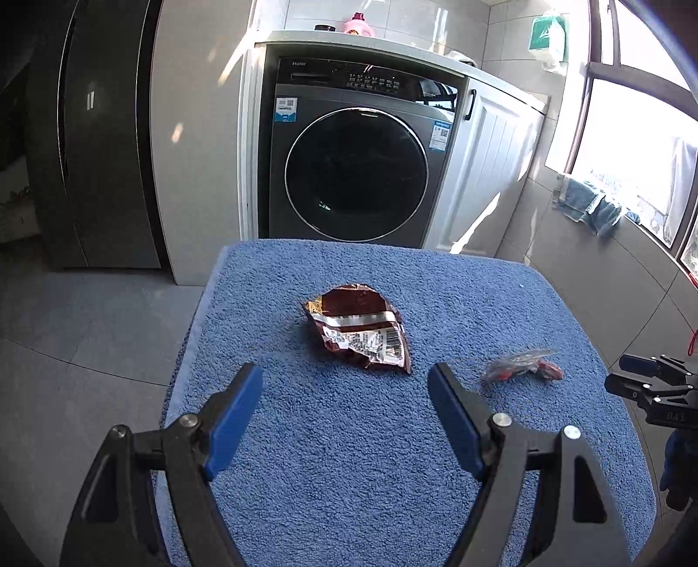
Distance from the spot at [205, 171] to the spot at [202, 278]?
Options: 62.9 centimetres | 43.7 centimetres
43.7 centimetres

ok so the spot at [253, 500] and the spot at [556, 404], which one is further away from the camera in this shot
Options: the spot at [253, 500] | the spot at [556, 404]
the spot at [556, 404]

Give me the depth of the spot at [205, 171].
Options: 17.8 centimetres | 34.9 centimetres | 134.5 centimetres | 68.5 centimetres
68.5 centimetres

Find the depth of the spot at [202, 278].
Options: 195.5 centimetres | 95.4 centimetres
95.4 centimetres

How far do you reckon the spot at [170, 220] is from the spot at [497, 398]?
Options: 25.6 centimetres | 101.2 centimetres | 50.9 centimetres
101.2 centimetres

